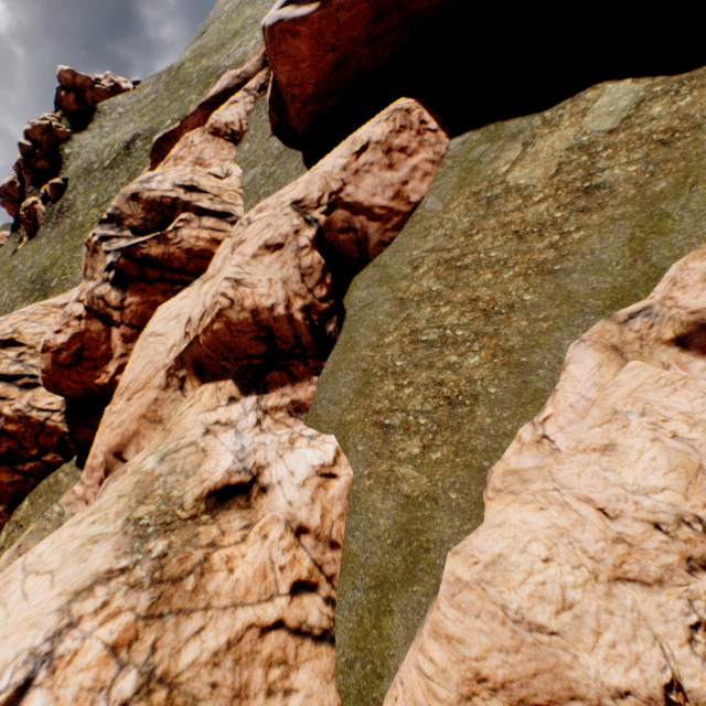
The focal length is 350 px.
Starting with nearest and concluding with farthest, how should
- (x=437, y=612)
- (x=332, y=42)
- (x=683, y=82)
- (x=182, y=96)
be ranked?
(x=437, y=612)
(x=683, y=82)
(x=332, y=42)
(x=182, y=96)

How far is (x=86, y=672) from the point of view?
724 cm

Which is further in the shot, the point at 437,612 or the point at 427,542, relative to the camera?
the point at 427,542

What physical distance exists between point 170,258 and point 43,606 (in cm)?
1766

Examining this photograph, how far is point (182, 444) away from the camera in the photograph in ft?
38.9

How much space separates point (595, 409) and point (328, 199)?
12.4 metres

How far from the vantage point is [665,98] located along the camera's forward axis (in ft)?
34.4

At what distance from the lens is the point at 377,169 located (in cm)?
1505

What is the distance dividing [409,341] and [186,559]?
8.79 m

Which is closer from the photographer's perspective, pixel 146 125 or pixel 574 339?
pixel 574 339

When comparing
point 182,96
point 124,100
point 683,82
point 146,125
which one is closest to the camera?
point 683,82

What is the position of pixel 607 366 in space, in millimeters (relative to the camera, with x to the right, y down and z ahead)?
(5498, 298, 7633)

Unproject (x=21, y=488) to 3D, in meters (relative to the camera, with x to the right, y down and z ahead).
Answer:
(-21.04, 8.58, 22.41)

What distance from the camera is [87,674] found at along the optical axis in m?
7.22

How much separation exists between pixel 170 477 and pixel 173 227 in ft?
53.8

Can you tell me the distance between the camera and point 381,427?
36.2 feet

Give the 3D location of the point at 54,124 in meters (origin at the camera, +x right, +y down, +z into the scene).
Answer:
(-47.10, -36.13, 55.72)

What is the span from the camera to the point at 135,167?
145 ft

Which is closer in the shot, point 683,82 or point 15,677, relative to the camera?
point 15,677

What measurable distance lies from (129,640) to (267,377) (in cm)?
784

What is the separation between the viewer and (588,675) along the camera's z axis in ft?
17.0

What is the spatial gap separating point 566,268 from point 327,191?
384 inches

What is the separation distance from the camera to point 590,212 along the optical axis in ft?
34.1
